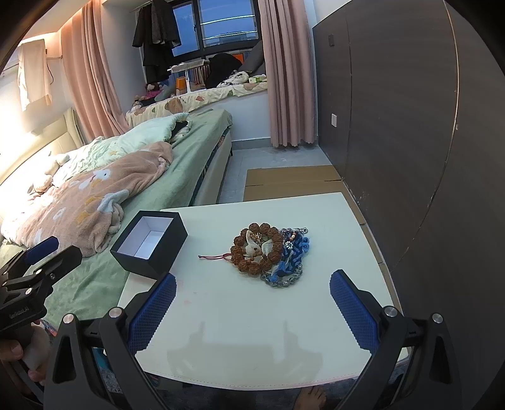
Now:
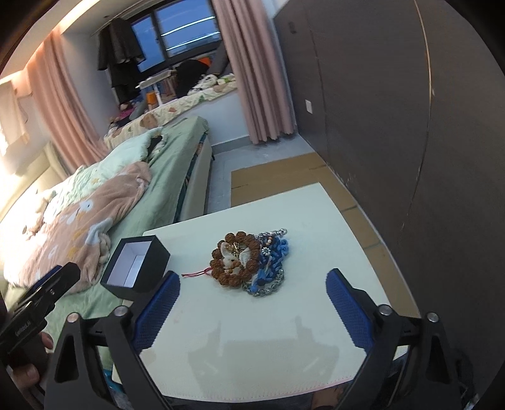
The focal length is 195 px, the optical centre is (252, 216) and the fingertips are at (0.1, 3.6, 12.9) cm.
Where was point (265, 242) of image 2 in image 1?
[289, 237]
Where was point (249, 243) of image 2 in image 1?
[273, 235]
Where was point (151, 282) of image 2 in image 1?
[165, 260]
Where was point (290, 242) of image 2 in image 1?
[310, 241]
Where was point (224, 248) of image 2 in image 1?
[249, 236]
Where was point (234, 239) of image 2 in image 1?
[258, 230]
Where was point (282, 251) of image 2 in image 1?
[302, 248]
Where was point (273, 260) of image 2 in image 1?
[294, 255]
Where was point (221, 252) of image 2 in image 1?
[246, 239]
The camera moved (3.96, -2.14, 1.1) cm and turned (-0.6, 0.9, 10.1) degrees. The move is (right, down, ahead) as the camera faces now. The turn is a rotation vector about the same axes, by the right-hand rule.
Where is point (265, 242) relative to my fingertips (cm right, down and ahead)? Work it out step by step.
In image 1: (289, 237)
Lens distortion: small
Corrected for the turn = (289, 237) rotated by (0.6, -0.9, -10.1) degrees = (289, 228)
Parallax in x = 289 − 265 = 24 px
Pixels from centre = 289 − 252 = 37 px
Depth = (focal length × move right − pixels from centre × move ahead) / parallax = (195 × 3.96 − 37 × 1.1) / 24 = (772.2 − 40.7) / 24 = 731.5 / 24 = 30.5 cm
Right of the camera = (x − centre x) × depth / focal length = (265 − 252) × 30.5 / 195 = 2.0 cm
Down from the camera = (y − centre y) × depth / focal length = (242 − 216) × 30.5 / 195 = 4.1 cm
From the fingertips = (right, down, depth) − fingertips = (2.0, 4.1, 30.5) − (0.1, 3.6, 12.9) = (1.9, 0.5, 17.6) cm
Between the fingers? no
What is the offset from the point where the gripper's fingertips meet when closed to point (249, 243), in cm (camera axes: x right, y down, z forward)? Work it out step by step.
In image 1: (273, 235)
Lens distortion: small
Corrected for the turn = (273, 235) rotated by (0.6, -0.9, -10.1) degrees = (273, 229)
Parallax in x = 273 − 249 = 24 px
Pixels from centre = 273 − 252 = 21 px
Depth = (focal length × move right − pixels from centre × move ahead) / parallax = (195 × 3.96 − 21 × 1.1) / 24 = (772.2 − 23.1) / 24 = 749.1 / 24 = 31.2 cm
Right of the camera = (x − centre x) × depth / focal length = (249 − 252) × 31.2 / 195 = -0.5 cm
Down from the camera = (y − centre y) × depth / focal length = (243 − 216) × 31.2 / 195 = 4.3 cm
From the fingertips = (right, down, depth) − fingertips = (-0.5, 4.3, 31.2) − (0.1, 3.6, 12.9) = (-0.6, 0.7, 18.3) cm
Between the fingers? no
